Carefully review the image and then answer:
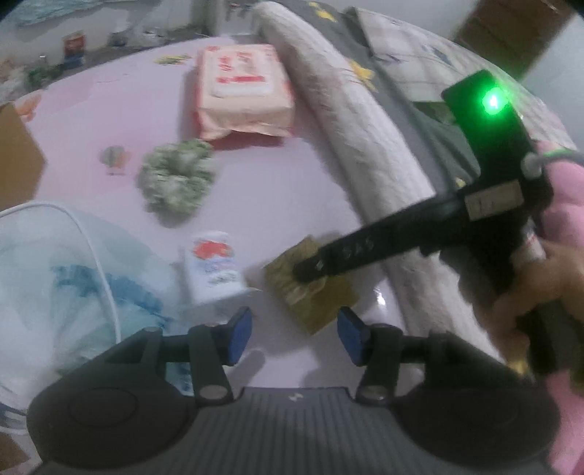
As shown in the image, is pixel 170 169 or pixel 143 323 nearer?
pixel 143 323

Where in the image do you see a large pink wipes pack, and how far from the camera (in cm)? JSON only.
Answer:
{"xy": [245, 91], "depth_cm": 26.5}

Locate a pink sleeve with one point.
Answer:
(563, 222)

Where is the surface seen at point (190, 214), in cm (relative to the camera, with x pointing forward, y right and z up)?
(25.2, -10.3, 3.2)

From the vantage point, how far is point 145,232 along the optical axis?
0.235 metres

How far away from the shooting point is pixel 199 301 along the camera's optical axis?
18.2cm

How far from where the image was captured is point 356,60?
0.302m

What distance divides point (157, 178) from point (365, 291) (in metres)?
0.236

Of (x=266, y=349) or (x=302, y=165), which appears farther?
(x=302, y=165)

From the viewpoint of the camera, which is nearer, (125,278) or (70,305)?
(70,305)

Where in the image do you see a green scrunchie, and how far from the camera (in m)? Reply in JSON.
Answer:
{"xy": [175, 179], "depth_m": 0.234}

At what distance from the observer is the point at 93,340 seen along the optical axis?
131 mm

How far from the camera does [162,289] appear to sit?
186mm

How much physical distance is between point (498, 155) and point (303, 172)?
0.225 m

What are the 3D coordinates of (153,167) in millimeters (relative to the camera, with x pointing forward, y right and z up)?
(243, -145, 82)

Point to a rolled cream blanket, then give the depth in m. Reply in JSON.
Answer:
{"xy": [347, 121], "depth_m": 0.281}

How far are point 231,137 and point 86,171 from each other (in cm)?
18.3

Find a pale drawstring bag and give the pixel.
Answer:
[55, 274]

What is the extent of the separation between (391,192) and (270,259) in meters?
0.141

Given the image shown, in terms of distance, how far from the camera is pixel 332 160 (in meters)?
0.321

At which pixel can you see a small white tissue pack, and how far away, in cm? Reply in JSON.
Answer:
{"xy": [214, 267], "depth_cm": 19.7}

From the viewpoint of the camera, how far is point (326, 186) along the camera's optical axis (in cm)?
30.5

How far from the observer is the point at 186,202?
0.761 feet
